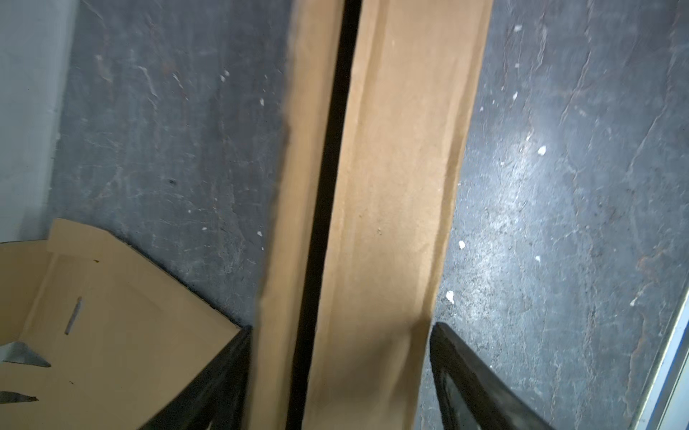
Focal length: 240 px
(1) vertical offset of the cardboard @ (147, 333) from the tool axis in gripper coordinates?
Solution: Go 182 mm down.
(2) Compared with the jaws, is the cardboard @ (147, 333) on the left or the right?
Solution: I'm going with left.
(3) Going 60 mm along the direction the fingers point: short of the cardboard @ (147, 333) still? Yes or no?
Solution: yes
